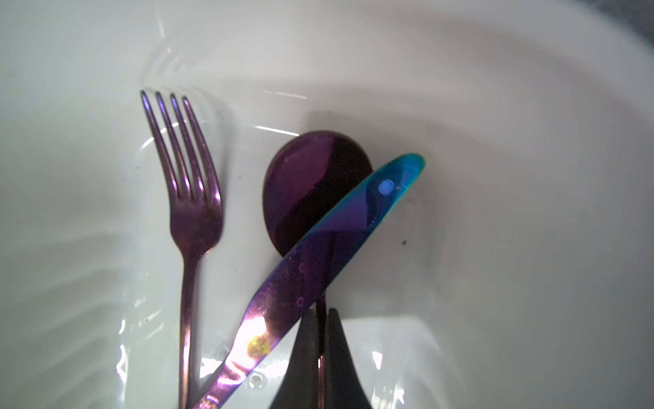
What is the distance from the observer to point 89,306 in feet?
0.305

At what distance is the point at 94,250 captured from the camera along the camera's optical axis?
0.097 metres

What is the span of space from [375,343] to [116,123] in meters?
0.139

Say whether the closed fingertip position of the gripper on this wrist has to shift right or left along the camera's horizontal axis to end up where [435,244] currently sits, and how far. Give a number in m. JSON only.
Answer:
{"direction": "right", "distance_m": 0.048}

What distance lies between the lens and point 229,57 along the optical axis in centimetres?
8.6

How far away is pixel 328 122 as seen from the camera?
8.8 cm

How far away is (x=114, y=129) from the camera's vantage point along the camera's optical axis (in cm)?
9.2

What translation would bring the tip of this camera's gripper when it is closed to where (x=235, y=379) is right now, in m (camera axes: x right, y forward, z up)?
(-0.035, 0.002, -0.022)

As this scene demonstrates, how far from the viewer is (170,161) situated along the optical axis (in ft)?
0.303

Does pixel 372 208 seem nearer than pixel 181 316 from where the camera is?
Yes

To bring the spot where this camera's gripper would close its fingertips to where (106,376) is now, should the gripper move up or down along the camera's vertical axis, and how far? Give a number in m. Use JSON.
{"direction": "down", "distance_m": 0.027}

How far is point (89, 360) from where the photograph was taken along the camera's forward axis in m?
0.097

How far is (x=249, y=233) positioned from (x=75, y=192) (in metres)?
0.075

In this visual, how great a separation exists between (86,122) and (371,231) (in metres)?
0.118

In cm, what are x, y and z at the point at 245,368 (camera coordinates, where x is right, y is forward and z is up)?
(-3.1, 9.4, -6.7)

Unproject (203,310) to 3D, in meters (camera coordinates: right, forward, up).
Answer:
(-0.053, 0.104, -0.049)

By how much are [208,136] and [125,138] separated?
34 mm

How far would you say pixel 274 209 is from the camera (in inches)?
3.59

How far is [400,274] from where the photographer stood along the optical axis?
0.097 meters

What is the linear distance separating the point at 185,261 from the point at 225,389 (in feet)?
0.180

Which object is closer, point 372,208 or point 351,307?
point 372,208

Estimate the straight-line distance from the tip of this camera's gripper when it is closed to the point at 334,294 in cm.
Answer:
1.4

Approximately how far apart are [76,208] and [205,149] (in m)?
0.063

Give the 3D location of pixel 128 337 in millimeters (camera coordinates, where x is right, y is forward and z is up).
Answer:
(-89, 106, -62)
